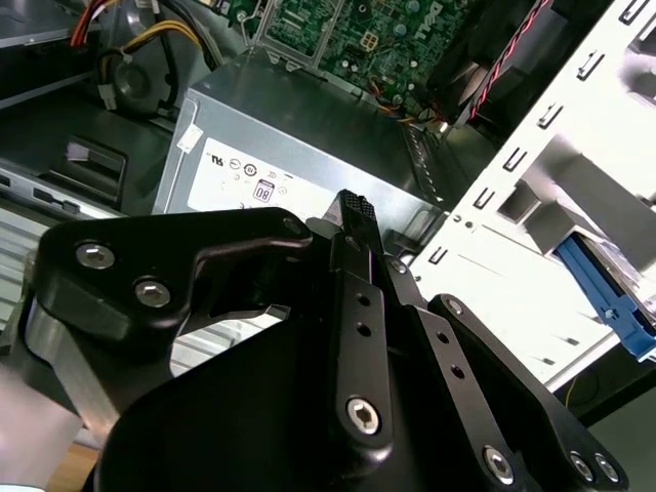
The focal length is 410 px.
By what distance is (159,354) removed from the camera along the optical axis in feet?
0.231

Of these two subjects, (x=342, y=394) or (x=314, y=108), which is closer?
(x=342, y=394)

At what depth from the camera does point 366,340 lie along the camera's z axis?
80 millimetres

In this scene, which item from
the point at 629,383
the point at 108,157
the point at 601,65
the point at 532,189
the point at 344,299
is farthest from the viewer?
the point at 629,383

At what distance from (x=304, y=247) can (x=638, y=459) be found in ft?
7.014

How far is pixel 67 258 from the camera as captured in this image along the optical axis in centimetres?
7.0

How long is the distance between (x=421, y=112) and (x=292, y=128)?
15.0cm

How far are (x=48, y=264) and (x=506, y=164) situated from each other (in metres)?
0.175

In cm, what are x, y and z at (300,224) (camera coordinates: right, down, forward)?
(-0.8, -0.6, 12.1)

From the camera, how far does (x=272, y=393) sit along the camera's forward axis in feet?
0.233

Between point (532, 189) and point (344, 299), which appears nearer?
point (344, 299)

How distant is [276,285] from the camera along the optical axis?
113 millimetres

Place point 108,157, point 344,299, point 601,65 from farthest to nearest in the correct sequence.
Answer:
point 108,157 > point 601,65 > point 344,299

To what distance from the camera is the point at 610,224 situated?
28.4 cm

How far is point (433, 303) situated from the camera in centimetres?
11.8

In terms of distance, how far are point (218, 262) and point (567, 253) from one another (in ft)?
1.114

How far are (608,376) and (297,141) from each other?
1.962 meters

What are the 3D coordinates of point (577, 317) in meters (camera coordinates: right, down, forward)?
(0.284, 0.083, 0.455)

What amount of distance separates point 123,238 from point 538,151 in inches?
6.69

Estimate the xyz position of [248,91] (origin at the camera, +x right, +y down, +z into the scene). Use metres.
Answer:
(-0.042, -0.082, 0.218)

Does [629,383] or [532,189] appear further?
[629,383]

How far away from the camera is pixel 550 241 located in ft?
1.171

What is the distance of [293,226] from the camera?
11.8 cm
